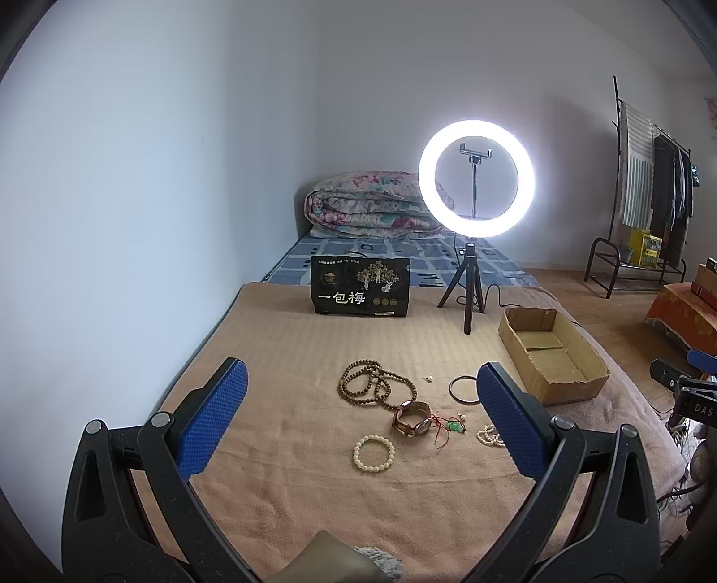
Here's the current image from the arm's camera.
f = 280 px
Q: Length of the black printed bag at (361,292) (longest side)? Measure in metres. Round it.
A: approx. 0.24 metres
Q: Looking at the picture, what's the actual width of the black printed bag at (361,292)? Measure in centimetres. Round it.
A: approx. 15 centimetres
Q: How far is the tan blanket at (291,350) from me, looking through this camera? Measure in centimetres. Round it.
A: approx. 55 centimetres
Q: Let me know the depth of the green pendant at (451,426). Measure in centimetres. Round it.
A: approx. 37 centimetres
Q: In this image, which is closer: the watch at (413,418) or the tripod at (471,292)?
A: the watch
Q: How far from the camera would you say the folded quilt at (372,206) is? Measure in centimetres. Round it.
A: approx. 133 centimetres
